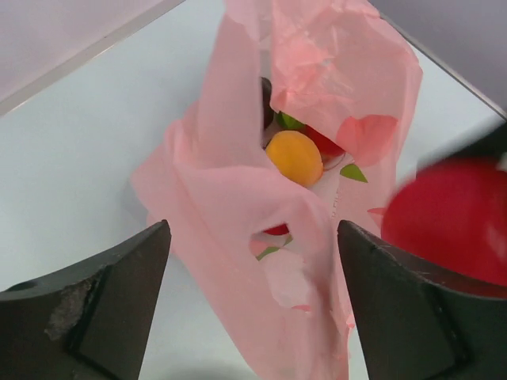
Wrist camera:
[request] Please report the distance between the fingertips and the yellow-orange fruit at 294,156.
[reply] 0.248 m.
